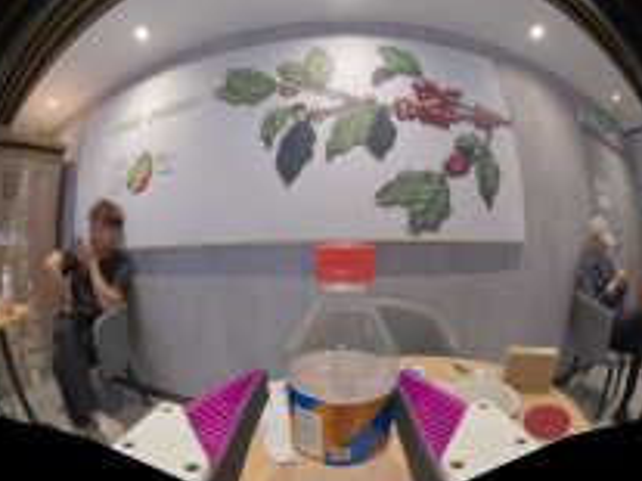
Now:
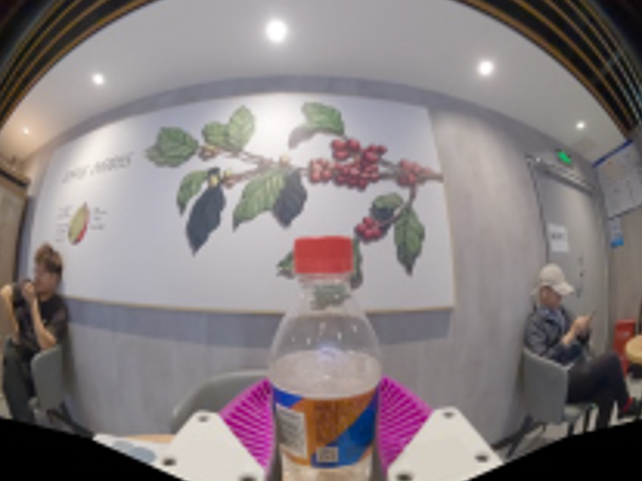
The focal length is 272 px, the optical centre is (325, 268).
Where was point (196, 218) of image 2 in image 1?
[286, 152]
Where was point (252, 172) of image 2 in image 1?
[340, 107]
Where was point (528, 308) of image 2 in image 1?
[580, 254]
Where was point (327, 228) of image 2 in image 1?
[418, 162]
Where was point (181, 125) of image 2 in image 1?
[251, 65]
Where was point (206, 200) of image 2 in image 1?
[294, 134]
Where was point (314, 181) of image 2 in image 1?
[402, 118]
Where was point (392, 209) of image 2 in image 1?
[472, 149]
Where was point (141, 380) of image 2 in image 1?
[224, 322]
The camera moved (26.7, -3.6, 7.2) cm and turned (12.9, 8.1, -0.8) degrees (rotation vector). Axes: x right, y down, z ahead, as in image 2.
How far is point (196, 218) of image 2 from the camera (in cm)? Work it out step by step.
Same point in image 1: (286, 152)
Lens distortion: too large to triangulate
Depth by eye ≈ 121.0 cm
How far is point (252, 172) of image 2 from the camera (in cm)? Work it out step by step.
Same point in image 1: (340, 107)
Lens distortion: too large to triangulate
Depth by eye ≈ 126.7 cm
